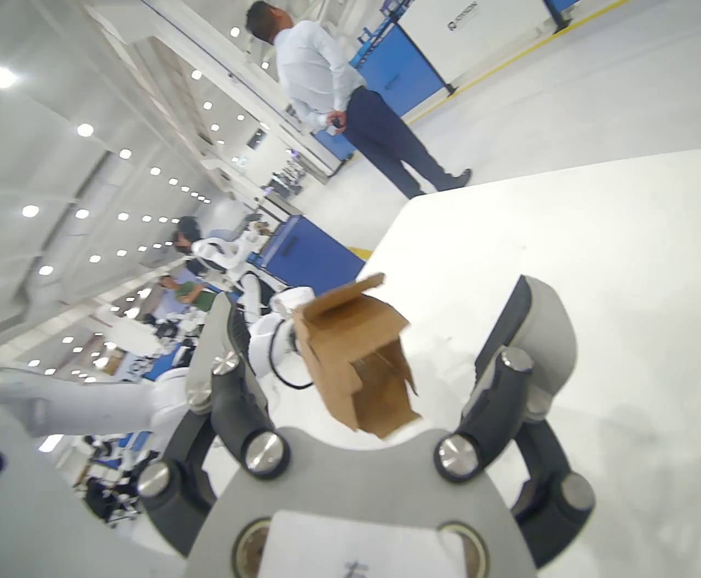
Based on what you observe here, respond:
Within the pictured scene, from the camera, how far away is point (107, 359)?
4785 millimetres

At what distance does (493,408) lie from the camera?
0.208ft

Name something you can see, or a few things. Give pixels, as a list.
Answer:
- carton (354, 362)

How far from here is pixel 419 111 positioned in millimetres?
4159

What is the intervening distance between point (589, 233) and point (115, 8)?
5162 mm

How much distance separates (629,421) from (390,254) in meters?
0.63

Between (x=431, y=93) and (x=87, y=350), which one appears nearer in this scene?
(x=431, y=93)

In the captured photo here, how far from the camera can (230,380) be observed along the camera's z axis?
0.08 meters

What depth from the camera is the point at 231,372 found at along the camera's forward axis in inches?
3.21

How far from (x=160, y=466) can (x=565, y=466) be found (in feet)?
0.34

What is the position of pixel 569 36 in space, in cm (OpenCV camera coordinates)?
(180.1, -204.8, 208.1)

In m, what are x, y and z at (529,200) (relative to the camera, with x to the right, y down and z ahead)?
(0.340, -0.151, 0.520)

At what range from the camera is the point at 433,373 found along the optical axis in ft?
1.50

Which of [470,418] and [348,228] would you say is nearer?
[470,418]

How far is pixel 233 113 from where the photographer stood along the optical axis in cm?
550.4

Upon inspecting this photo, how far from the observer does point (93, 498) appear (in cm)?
325.6

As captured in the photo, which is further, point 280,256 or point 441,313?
point 280,256

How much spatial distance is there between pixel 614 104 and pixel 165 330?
18.048 feet
